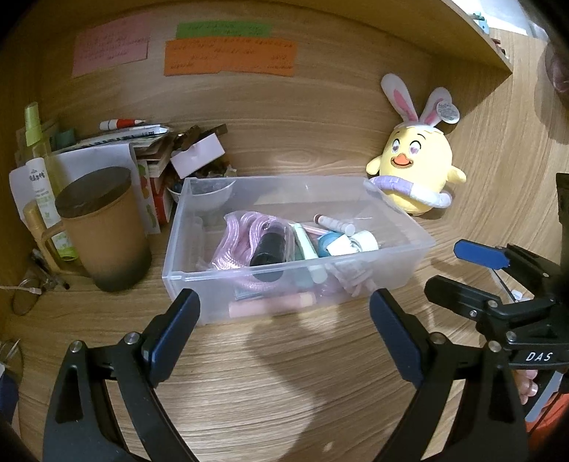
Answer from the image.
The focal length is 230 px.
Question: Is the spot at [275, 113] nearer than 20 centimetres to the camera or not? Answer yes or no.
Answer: No

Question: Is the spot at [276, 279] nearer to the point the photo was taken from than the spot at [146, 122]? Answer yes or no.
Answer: Yes

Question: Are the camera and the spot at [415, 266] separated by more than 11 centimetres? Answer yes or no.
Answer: Yes

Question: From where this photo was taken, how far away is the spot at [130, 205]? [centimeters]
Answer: Around 18.0 centimetres

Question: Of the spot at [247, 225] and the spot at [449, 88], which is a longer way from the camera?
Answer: The spot at [449, 88]

